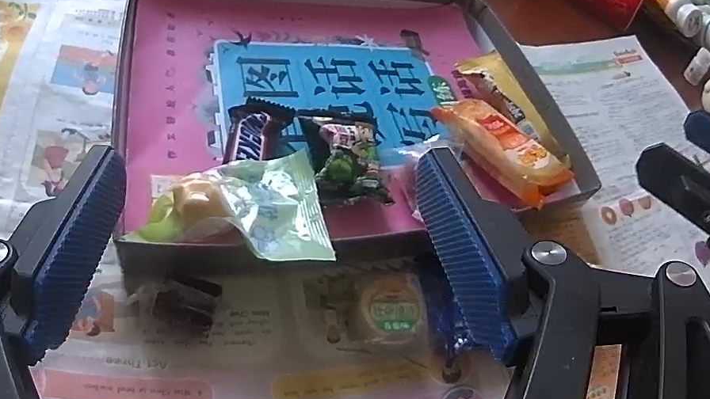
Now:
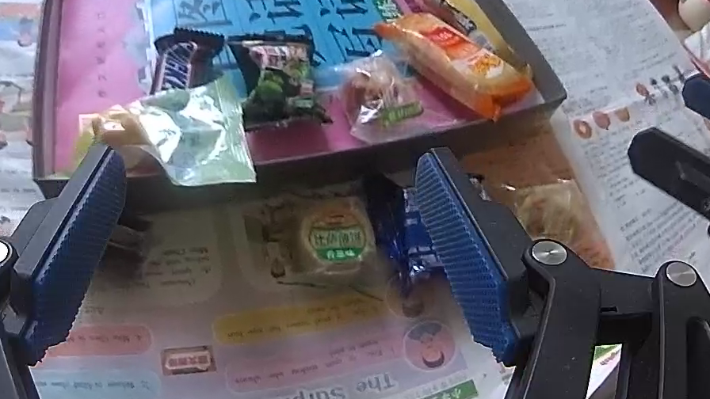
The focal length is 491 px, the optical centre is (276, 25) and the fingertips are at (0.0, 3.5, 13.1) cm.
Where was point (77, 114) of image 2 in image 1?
[147, 173]
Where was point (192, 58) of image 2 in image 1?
[265, 130]
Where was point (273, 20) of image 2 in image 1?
[337, 95]
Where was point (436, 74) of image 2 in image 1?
[487, 162]
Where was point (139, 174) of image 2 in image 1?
[219, 243]
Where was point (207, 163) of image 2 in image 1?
[286, 238]
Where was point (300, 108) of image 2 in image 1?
[366, 187]
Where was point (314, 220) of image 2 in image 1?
[374, 293]
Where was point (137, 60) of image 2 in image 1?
[206, 123]
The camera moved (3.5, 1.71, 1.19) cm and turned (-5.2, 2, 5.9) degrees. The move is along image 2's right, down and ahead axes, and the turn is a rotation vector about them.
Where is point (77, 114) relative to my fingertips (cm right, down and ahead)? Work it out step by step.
Same point in image 1: (147, 173)
Lens distortion: too large to triangulate
Estimated depth: about 24.6 cm
Right of the camera: about -10.7 cm
Down from the camera: about 4.8 cm
From the fingertips = (right, down, depth) - fingertips = (-10.7, 4.8, 24.6) - (0.0, 3.5, 13.1) = (-10.7, 1.3, 11.5) cm
Between the fingers? no
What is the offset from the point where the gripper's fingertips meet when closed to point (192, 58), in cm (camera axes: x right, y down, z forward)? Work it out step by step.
Same point in image 1: (265, 130)
Lens distortion: small
Without the rotation = (265, 130) rotated by (5.2, -2, -5.9) degrees = (257, 86)
Parallax in x = 257 - 192 = 65 px
Pixels from centre = 257 - 276 = -19 px
Depth = (focal length * move right - pixels from centre * move ahead) / parallax = (491 * 3.5 - (-19) * 1.19) / 65 = (1718.5 - (-22.61)) / 65 = 1741.11 / 65 = 26.8 cm
Right of the camera = (x - centre x) * depth / focal length = (192 - 276) * 26.8 / 491 = -4.6 cm
Down from the camera = (y - centre y) * depth / focal length = (58 - 25) * 26.8 / 491 = 1.8 cm
From the fingertips = (right, down, depth) - fingertips = (-4.6, 1.8, 26.8) - (0.0, 3.5, 13.1) = (-4.6, -1.7, 13.7) cm
Between the fingers? no
